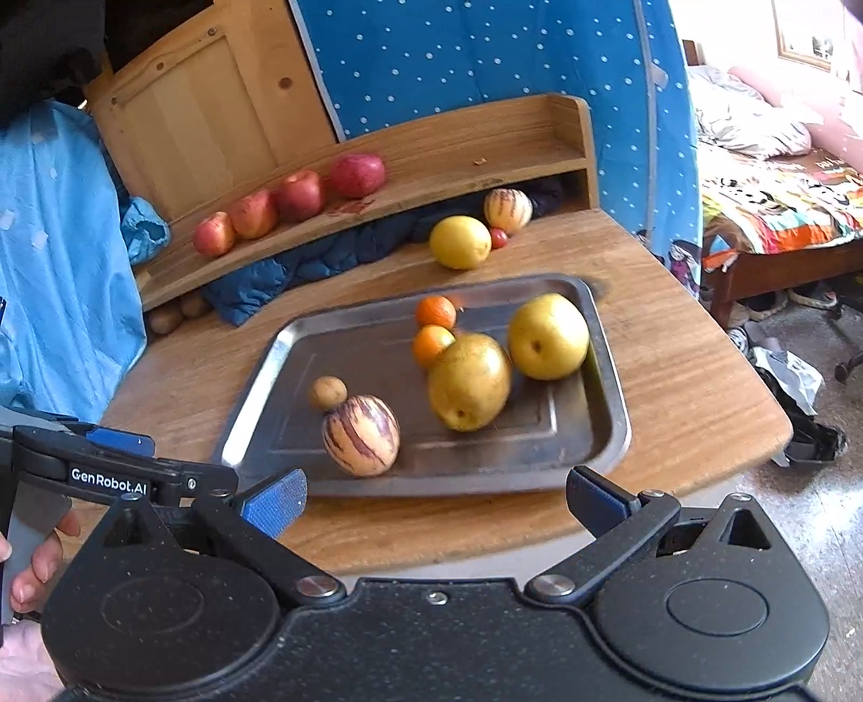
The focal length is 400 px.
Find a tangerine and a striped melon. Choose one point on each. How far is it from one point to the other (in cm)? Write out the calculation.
Tangerine: at (432, 337), depth ≈ 29.4 cm
Striped melon: at (361, 432), depth ≈ 22.5 cm
Gap across the image ≈ 7.2 cm
Depth gap = 29.4 - 22.5 = 6.9 cm
Straight-line distance = √(gap across the image² + depth gap²) = √(7.2² + 6.9²) = 10.0 cm
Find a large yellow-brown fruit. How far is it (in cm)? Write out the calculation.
Location: (472, 376)
Edges: (436, 414), (504, 352)
Size in the image = √((504 - 436)² + (414 - 352)²) = 92 px
True size ≈ 5.5 cm
Depth = focal length · true size / size in the image = 400 · 5.5 / 92 = 23.9 cm
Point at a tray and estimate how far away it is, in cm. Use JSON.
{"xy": [549, 427], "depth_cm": 24.6}
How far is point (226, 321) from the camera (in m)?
0.476
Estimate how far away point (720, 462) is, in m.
0.189
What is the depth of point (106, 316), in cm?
42.3
